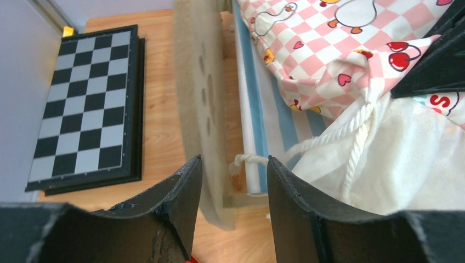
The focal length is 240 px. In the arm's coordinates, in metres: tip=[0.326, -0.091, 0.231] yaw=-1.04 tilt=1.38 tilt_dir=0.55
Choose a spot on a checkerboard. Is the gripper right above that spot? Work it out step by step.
Checkerboard: pixel (84, 148)
Spot straight below the gripper: (244, 196)
Gap right in the image ≈ -0.253 m
Gap up in the image ≈ 0.096 m
Image right, in the arm's axes = (cos(yaw), sin(yaw)) = (cos(-1.04), sin(-1.04)) = (0.506, -0.862)
Image up, in the arm's axes = (-sin(yaw), cos(yaw)) = (0.862, 0.506)
Move = gap right × image right + gap up × image up = -0.253 × (0.506, -0.862) + 0.096 × (0.862, 0.506) = (-0.045, 0.267) m
New position = tip + move = (0.326, -0.091) + (-0.045, 0.267) = (0.281, 0.176) m
Length of the move = √((-0.045)² + 0.267²) = 0.271 m
Lined up (within 0.02 m)? 0.271 ≥ 0.02, so no
